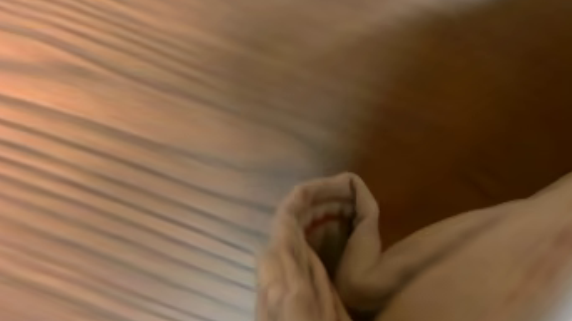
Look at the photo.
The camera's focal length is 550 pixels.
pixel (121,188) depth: 19.0 centimeters
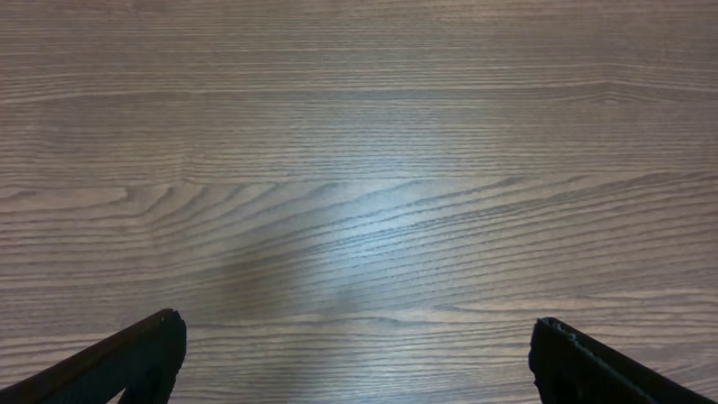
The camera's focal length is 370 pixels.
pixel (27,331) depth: 29.4 centimeters
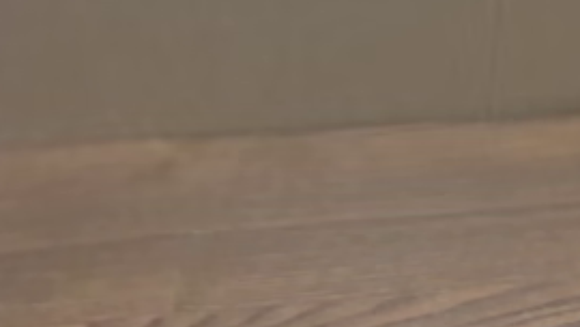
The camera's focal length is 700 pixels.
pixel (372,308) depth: 39.7 centimeters
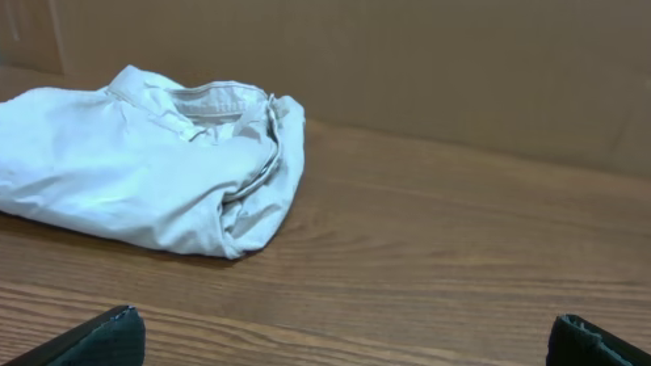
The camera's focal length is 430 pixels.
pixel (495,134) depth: 60.9 centimeters
